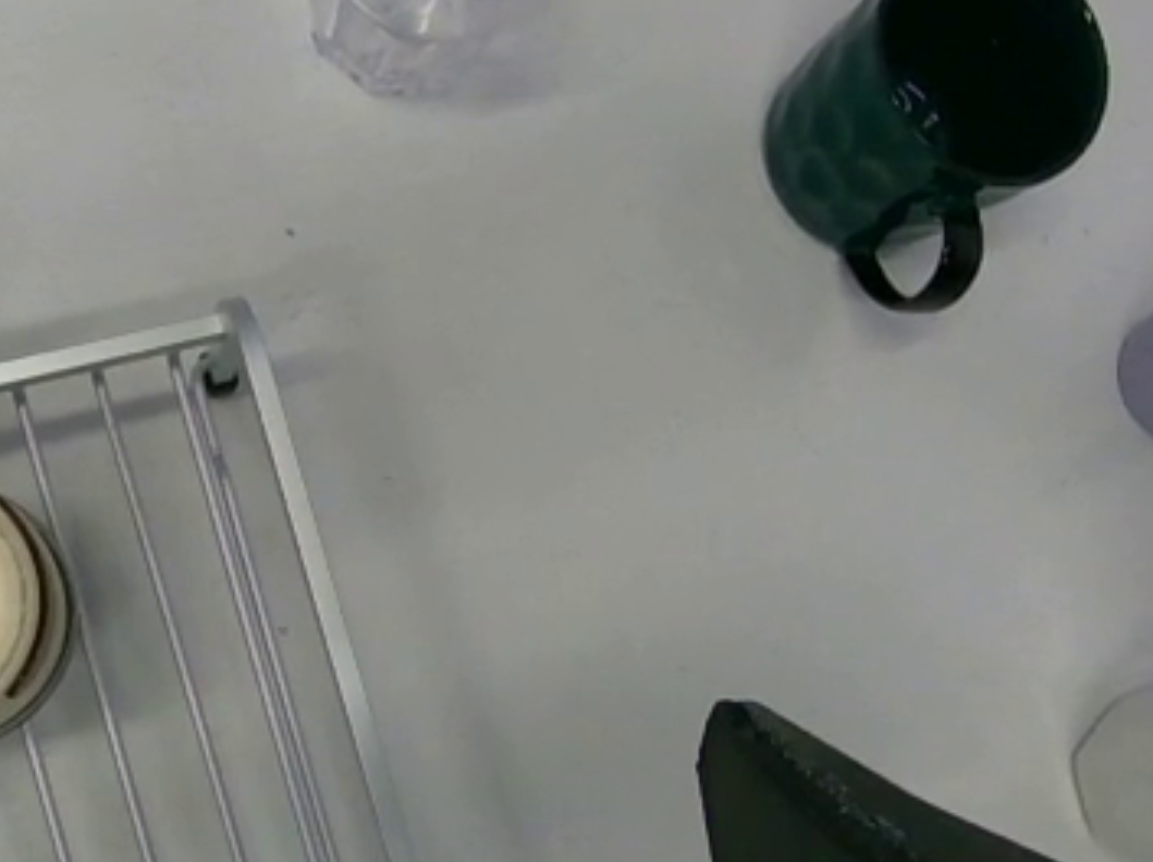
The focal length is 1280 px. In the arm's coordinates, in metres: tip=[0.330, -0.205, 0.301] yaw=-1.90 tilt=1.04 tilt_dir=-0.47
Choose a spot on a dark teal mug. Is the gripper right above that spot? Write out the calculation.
Dark teal mug: pixel (955, 89)
Where the gripper would land: (167, 735)
Error right in the picture ≈ 0.280 m
Error up in the picture ≈ 0.246 m
Picture right, in the arm's axes = (cos(yaw), sin(yaw)) = (cos(-1.90), sin(-1.90)) = (-0.323, -0.946)
Picture up, in the arm's axes = (-sin(yaw), cos(yaw)) = (0.946, -0.323)
Move = error right * picture right + error up * picture up = 0.280 * (-0.323, -0.946) + 0.246 * (0.946, -0.323) = (0.142, -0.344) m
Goal = tip + move = (0.330, -0.205) + (0.142, -0.344) = (0.472, -0.549) m
Length of the move = sqrt(0.142^2 + (-0.344)^2) = 0.372 m
Lined up (within 0.02 m)? 0.372 >= 0.02, so no
